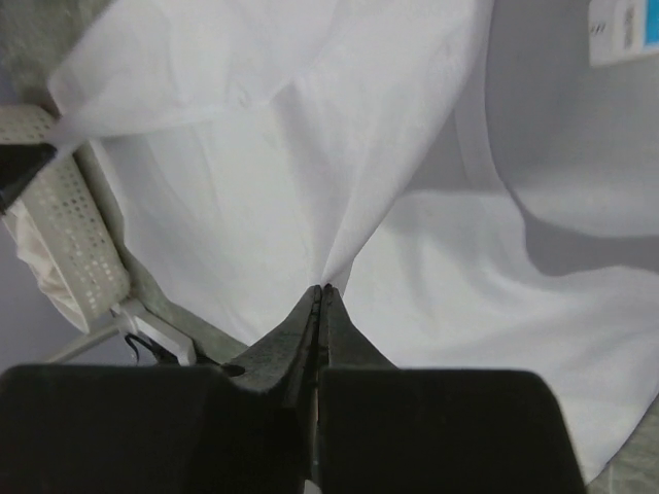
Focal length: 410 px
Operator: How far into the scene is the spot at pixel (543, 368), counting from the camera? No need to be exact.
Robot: Depth: 216 mm.
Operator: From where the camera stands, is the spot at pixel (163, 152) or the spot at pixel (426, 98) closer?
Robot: The spot at pixel (426, 98) is the nearer one.
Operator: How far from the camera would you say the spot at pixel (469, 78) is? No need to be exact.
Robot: Close to 177 mm.
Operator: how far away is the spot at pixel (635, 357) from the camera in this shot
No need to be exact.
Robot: The camera is 182 mm from the spot at pixel (635, 357).
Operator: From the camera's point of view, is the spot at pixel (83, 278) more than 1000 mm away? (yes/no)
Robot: no
